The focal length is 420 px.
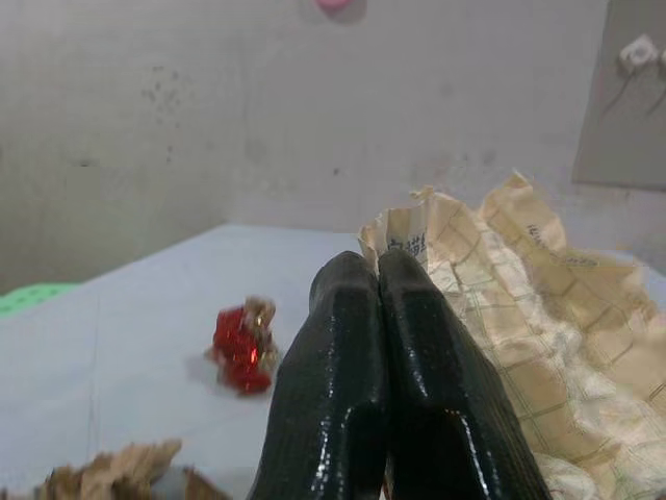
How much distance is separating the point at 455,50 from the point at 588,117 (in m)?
0.278

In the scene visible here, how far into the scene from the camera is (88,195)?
3.103 ft

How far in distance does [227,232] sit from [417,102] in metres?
0.457

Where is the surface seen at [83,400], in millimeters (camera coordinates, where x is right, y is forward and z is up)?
(-174, 293, -108)

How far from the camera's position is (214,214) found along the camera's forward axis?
2.963 ft

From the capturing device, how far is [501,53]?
2.670ft

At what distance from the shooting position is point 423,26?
2.695 ft

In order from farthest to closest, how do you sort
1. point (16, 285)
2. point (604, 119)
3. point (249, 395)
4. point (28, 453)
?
1. point (16, 285)
2. point (604, 119)
3. point (249, 395)
4. point (28, 453)

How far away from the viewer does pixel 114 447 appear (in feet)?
0.813

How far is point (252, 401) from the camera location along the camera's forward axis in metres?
0.293

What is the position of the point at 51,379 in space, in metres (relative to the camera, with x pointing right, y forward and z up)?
(-0.213, 0.317, -0.101)

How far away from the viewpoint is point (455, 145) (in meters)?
0.837

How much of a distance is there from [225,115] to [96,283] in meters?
0.466

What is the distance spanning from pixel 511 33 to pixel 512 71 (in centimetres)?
7.1

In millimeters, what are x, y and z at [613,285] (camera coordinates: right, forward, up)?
(88, 132, -13)

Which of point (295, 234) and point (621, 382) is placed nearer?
point (621, 382)

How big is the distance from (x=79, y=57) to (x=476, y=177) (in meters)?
0.853

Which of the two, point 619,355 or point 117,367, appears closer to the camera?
point 619,355

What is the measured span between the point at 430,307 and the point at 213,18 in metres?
0.921

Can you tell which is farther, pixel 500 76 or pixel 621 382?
pixel 500 76

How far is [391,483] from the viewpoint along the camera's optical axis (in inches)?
2.52

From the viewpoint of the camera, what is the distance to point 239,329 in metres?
0.321

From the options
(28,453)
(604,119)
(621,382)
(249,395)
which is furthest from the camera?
(604,119)
